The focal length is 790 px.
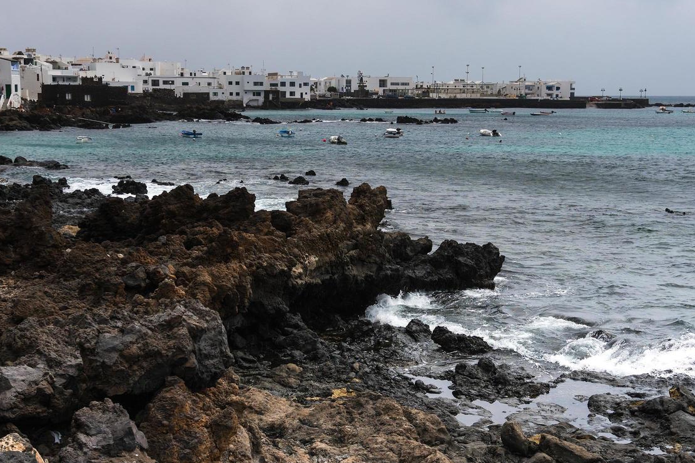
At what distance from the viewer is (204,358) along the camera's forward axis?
347 inches

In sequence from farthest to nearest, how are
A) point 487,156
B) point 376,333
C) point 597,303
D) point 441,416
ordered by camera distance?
point 487,156 → point 597,303 → point 376,333 → point 441,416

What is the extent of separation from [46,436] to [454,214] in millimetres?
27436

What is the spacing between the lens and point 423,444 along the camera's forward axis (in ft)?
30.0

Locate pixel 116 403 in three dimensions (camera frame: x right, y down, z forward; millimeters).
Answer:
(-2411, 1793, 8149)

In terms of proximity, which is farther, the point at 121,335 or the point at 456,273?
the point at 456,273

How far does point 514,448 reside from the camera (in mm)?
10434

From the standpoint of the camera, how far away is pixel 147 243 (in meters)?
17.2

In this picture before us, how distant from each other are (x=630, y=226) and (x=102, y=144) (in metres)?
49.1

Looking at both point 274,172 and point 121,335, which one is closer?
point 121,335

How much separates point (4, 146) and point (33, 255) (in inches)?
1929

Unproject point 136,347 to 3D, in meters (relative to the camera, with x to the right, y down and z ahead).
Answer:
(-2.24, 1.23, 8.31)

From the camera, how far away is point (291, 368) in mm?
13588

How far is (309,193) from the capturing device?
2454cm

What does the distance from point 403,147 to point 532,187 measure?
99.9 feet

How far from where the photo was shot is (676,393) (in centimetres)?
1308

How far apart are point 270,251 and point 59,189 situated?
19.6m

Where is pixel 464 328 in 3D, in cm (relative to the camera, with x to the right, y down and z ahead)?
(258, 213, 1727)

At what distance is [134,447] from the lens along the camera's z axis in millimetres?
7104

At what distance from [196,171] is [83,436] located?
41.2 metres

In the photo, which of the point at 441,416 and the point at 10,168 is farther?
the point at 10,168

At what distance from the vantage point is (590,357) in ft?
51.1

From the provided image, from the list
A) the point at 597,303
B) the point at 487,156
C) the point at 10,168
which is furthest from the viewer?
the point at 487,156
